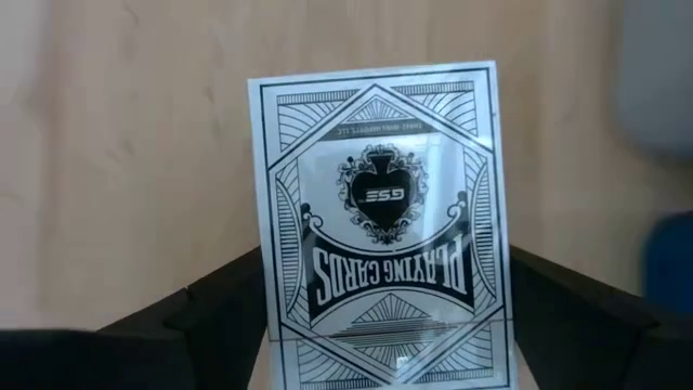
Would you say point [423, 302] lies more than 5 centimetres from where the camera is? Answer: Yep.
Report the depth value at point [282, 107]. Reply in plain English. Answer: Maybe 9.3 centimetres.
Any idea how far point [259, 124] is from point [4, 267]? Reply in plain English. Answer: Around 11.6 centimetres.
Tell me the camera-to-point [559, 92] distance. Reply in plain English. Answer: Depth: 14.1 centimetres.
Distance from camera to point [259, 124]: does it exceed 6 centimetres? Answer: Yep.
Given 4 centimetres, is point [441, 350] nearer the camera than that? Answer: Nope.
